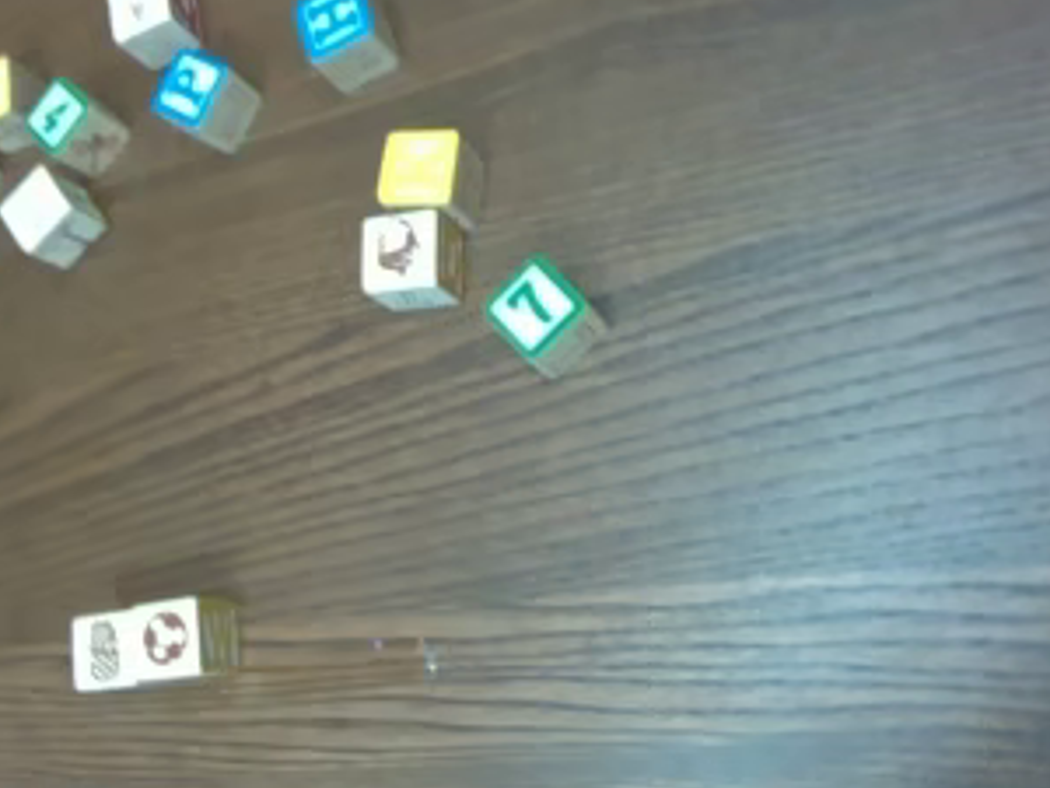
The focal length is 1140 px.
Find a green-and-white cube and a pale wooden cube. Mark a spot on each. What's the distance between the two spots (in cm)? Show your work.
Green-and-white cube: pixel (78, 127), depth ≈ 51.0 cm
Pale wooden cube: pixel (155, 5), depth ≈ 50.1 cm
Gap in the image plane ≈ 6.3 cm
Depth gap = 51.0 - 50.1 = 0.9 cm
Straight-line distance = √(gap in the image plane² + depth gap²) = √(6.3² + 0.9²) = 6.4 cm
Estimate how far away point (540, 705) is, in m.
0.410
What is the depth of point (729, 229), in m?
0.410
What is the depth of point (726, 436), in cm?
39.8
